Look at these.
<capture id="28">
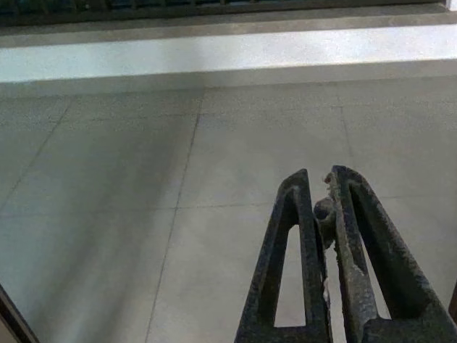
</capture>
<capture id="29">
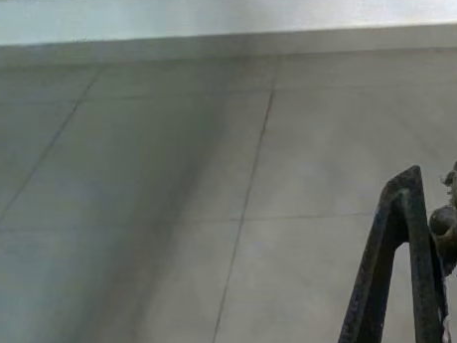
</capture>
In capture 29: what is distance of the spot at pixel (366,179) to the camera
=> 5.2 ft
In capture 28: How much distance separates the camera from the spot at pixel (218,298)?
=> 4.2 ft
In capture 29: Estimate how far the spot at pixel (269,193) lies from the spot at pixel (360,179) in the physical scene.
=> 0.8 ft
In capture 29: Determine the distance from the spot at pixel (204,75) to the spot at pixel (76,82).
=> 1.3 ft
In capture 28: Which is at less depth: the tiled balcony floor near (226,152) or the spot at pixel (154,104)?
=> The tiled balcony floor near (226,152)
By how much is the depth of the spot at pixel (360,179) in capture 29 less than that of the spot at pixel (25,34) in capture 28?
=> 2.6 ft
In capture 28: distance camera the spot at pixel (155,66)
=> 7.6 ft
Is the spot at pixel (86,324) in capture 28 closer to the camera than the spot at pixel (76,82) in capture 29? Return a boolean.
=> True
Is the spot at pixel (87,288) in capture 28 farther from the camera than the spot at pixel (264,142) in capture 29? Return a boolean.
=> False
